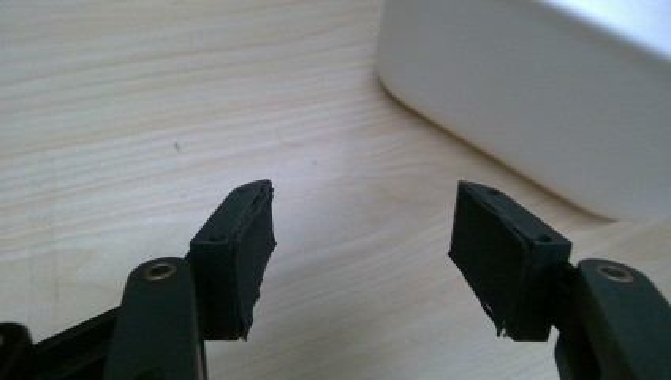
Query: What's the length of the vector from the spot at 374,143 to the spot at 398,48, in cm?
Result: 4.9 cm
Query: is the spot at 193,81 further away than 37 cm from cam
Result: No
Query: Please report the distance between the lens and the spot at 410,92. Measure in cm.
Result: 18.3 cm
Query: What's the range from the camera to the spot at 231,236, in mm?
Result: 72 mm
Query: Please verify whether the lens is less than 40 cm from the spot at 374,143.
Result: Yes
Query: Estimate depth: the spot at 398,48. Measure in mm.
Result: 171 mm
